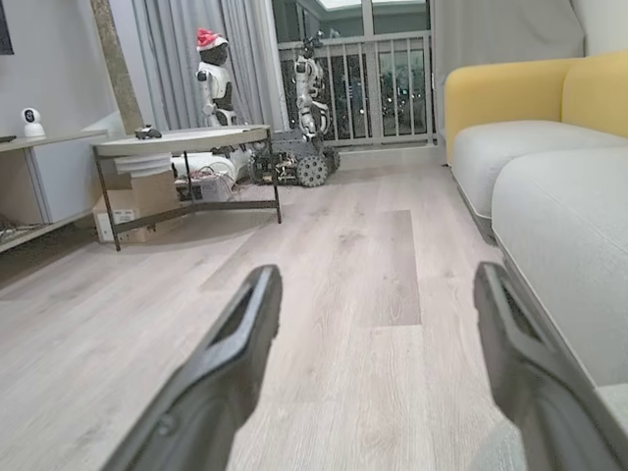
> Distance of the point at column 408, row 364 from the lens, in m? Just the number.
1.07
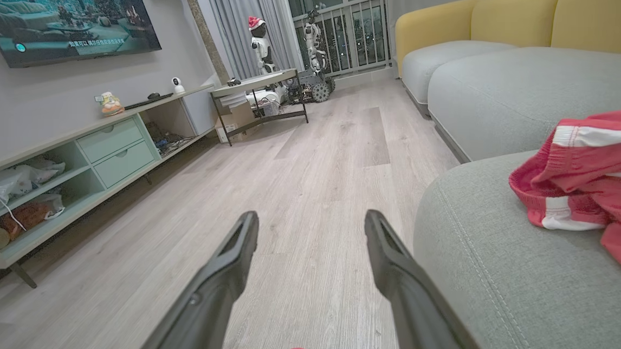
> Distance of the point at column 519, row 218 from the lens, in m? Just the number.
0.31
